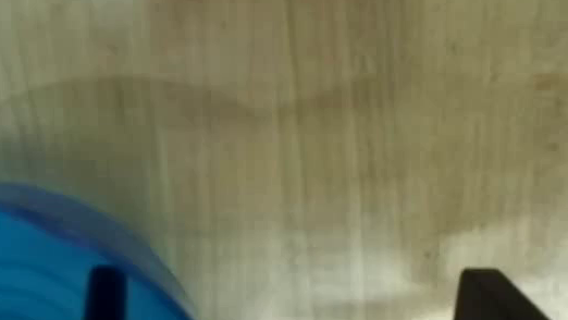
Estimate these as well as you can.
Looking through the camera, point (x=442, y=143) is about 18.1 cm away.
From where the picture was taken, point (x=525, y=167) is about 18.3 cm away.
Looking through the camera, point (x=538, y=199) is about 18.4 cm away.
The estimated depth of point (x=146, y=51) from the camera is 17.4 cm.
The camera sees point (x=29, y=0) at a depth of 17.1 cm.
